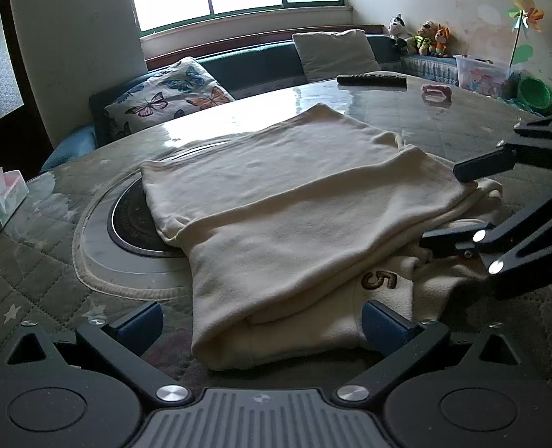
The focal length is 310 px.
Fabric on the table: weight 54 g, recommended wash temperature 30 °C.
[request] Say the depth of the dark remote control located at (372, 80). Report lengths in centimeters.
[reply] 63.0 centimeters.
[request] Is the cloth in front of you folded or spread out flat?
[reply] Loosely folded
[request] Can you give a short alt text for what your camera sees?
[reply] A robot gripper reaches towards cloth on a table in a room with a cushioned seat by a window.
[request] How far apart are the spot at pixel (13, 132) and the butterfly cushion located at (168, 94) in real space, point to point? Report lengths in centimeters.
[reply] 125.9 centimeters.
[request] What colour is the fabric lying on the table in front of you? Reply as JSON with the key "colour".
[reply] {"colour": "cream"}
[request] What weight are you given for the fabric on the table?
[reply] The fabric's weight is given as 54 g.
